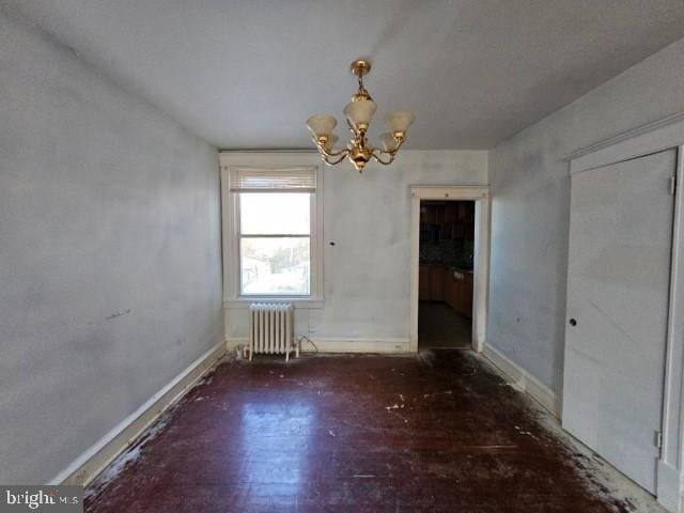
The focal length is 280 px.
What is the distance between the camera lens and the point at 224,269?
146 inches

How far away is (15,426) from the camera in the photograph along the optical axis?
1.38 meters

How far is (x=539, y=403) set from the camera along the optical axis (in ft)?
8.34

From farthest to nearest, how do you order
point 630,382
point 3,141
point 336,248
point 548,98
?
point 336,248, point 548,98, point 630,382, point 3,141

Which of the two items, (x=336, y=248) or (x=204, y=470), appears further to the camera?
(x=336, y=248)

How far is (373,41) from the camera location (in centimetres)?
156

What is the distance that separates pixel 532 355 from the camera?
2.69 m

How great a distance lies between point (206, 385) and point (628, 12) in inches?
159

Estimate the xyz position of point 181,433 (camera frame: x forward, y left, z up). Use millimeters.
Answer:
(2160, 1246, -1370)

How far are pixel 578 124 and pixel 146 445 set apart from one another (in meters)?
4.06

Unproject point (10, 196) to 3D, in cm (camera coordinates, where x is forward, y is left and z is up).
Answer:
(138, 164, 30)

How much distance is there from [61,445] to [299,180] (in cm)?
310

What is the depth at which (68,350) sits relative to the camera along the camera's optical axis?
5.41 feet

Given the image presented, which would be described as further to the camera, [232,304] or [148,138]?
[232,304]

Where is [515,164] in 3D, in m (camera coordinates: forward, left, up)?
(2.98, -1.86, 0.99)

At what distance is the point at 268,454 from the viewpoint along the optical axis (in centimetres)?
194

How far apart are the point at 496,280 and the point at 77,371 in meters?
3.90

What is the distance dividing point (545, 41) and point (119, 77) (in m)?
2.70

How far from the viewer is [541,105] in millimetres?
2303

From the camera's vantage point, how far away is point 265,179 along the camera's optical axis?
3652 millimetres

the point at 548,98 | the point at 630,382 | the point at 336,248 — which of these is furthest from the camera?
the point at 336,248

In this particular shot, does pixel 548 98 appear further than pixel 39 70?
Yes

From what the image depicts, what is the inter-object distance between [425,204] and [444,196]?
3137 mm
